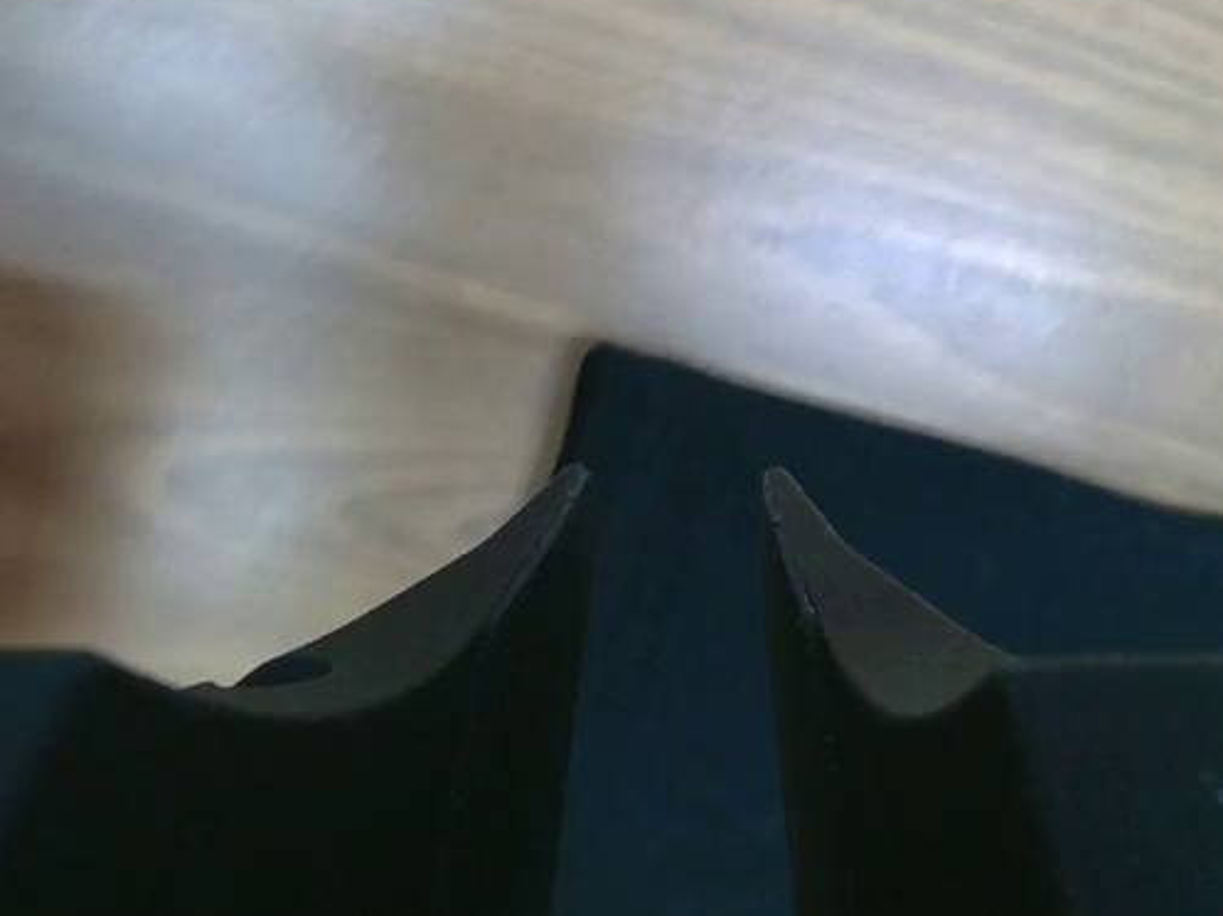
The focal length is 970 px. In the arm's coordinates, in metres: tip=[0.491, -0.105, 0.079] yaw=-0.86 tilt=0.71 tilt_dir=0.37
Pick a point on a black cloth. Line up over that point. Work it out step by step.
Black cloth: at (1042, 560)
Where the gripper would land: (605, 402)
Error right in the picture ~ 0.107 m
Error up in the picture ~ -0.047 m
Picture right, in the arm's axes = (cos(yaw), sin(yaw)) = (cos(-0.86), sin(-0.86)) = (0.652, -0.758)
Picture up, in the arm's axes = (-sin(yaw), cos(yaw)) = (0.758, 0.652)
Move = error right * picture right + error up * picture up = 0.107 * (0.652, -0.758) + (-0.047) * (0.758, 0.652) = (0.034, -0.112) m
Target = tip + move = (0.491, -0.105) + (0.034, -0.112) = (0.525, -0.217) m
Distance to move = sqrt(0.034**2 + (-0.112)**2) = 0.117 m
Already lined up (within 0.02 m)? 0.117 >= 0.02, so no
